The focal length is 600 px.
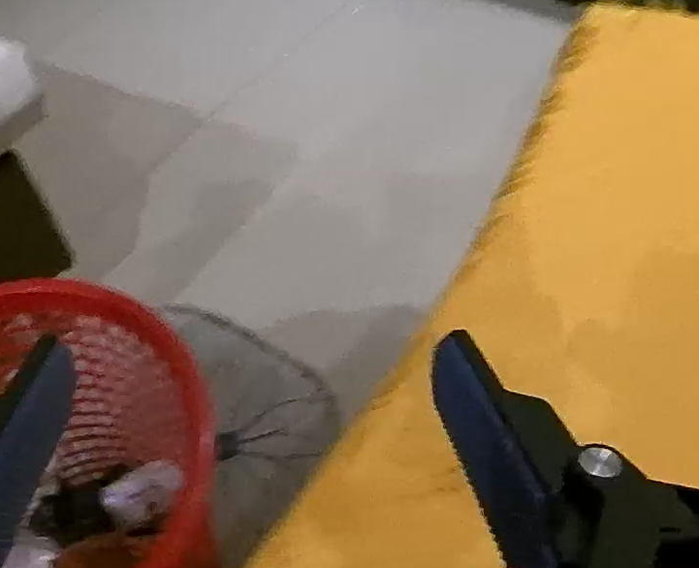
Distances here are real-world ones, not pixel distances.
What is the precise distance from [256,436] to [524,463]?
0.364 m

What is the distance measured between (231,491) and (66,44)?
129.3cm

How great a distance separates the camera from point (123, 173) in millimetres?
945

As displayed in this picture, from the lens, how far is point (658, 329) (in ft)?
0.862

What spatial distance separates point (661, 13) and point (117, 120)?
0.950m

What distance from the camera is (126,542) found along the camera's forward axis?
0.904ft

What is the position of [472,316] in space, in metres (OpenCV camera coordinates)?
(0.058, 0.016, 0.276)

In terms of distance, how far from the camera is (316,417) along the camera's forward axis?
1.426ft

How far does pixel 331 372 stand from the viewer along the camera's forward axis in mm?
709

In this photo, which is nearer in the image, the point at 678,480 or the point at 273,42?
the point at 678,480

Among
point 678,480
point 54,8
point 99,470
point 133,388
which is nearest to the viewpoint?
point 678,480

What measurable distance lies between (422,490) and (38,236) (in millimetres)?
510

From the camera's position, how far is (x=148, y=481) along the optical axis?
1.075 ft

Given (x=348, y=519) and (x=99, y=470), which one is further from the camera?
(x=99, y=470)

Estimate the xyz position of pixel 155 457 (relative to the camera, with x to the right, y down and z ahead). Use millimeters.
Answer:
(-121, 116, 364)

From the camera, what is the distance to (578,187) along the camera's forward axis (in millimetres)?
321

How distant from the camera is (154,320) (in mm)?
274

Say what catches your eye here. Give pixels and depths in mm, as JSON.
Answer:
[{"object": "basket", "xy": [153, 362], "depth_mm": 289}, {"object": "dark fan guard", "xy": [260, 382], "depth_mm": 455}]
